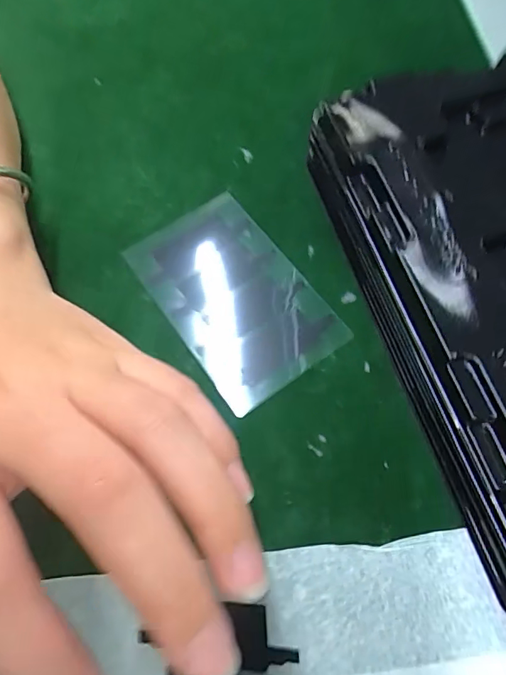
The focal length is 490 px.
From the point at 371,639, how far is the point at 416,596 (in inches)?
0.85

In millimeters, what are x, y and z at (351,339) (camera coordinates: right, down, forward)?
(42, 1, 210)

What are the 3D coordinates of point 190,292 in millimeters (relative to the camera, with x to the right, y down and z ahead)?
(-28, -20, 221)

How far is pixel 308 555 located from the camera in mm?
176

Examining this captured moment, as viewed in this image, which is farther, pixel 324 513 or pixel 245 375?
pixel 245 375

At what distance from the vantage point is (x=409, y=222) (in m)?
0.188

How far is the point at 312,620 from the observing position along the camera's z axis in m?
0.169

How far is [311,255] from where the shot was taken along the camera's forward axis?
22.8 cm

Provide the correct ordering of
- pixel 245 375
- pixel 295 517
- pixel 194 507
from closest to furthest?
pixel 194 507 < pixel 295 517 < pixel 245 375

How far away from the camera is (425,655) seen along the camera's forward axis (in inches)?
6.45

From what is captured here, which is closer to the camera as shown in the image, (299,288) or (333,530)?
(333,530)

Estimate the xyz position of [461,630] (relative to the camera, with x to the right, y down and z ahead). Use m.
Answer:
(0.071, 0.100, 0.166)

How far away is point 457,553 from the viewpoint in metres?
0.176

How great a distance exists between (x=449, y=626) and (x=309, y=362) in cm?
10.6

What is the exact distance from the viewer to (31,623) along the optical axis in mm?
99

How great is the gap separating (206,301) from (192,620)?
14.2 cm

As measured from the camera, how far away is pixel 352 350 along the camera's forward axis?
8.19 inches

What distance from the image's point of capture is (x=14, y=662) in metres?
0.098

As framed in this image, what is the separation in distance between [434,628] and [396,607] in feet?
0.044

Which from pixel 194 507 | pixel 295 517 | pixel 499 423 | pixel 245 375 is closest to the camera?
pixel 194 507

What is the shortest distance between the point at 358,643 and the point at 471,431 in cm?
8.2

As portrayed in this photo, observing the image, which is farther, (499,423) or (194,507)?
(499,423)

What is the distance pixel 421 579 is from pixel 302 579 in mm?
42
